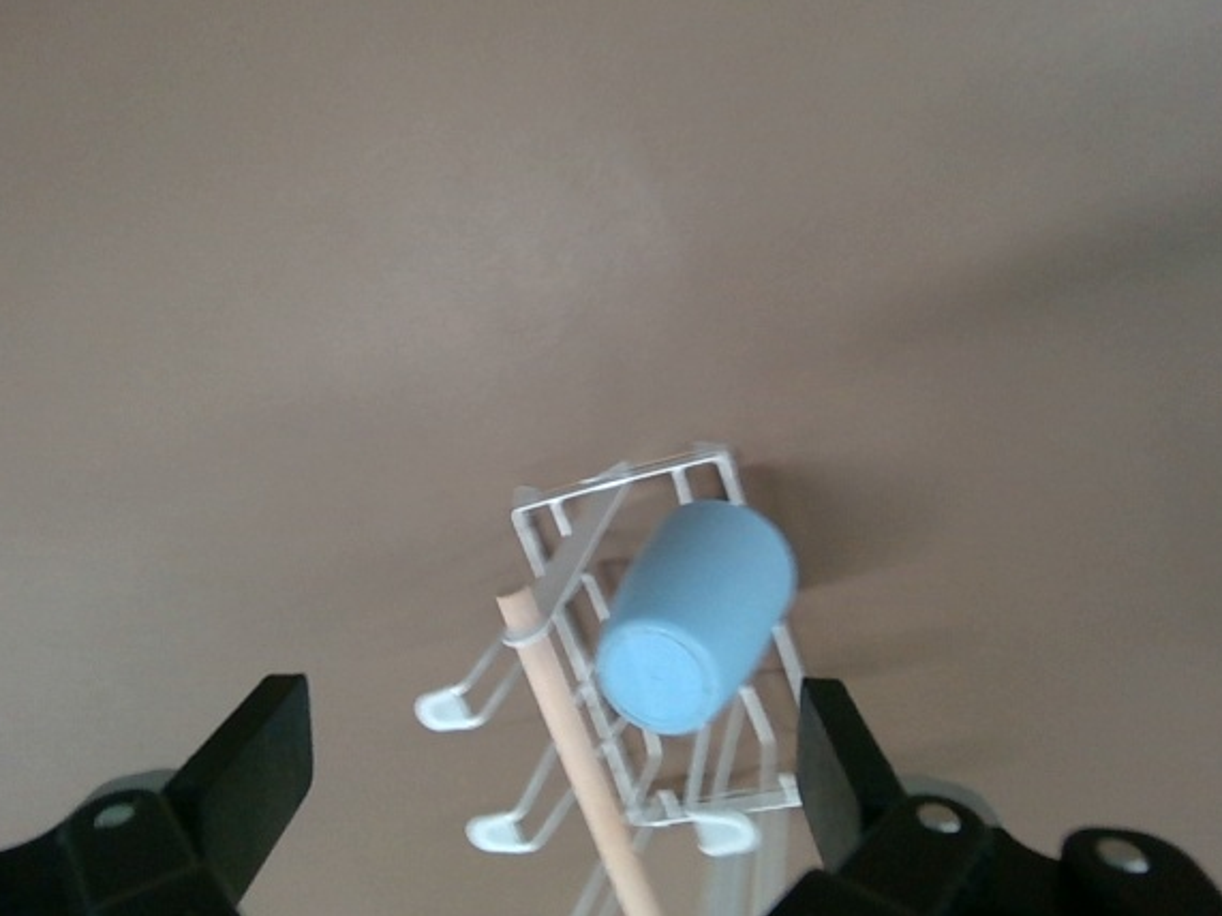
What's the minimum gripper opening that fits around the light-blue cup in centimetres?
7 centimetres
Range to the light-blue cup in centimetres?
33 centimetres
